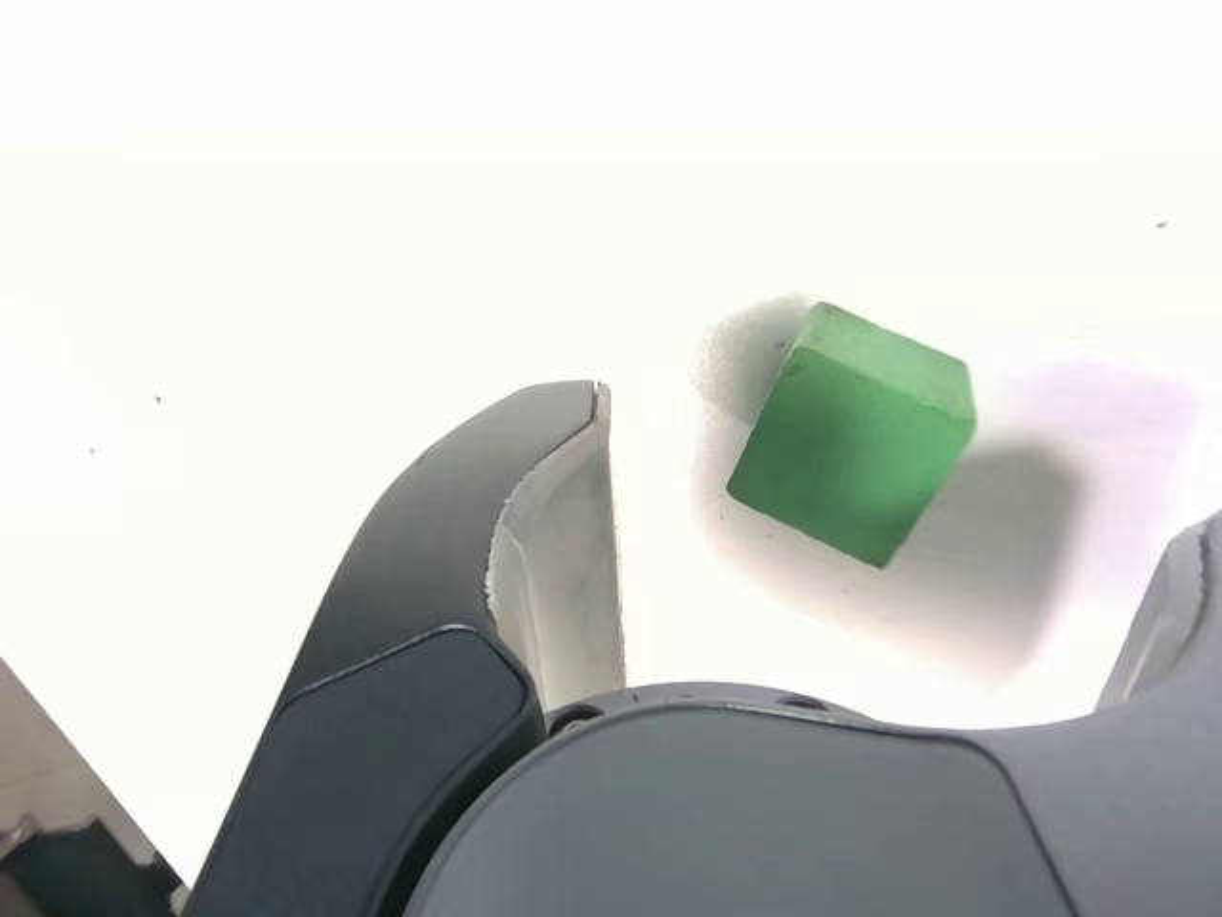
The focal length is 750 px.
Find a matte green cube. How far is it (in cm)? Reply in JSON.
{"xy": [867, 421], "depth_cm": 15.2}
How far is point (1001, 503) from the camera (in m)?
0.19
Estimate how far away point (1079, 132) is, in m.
0.15
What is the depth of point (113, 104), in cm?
23.8
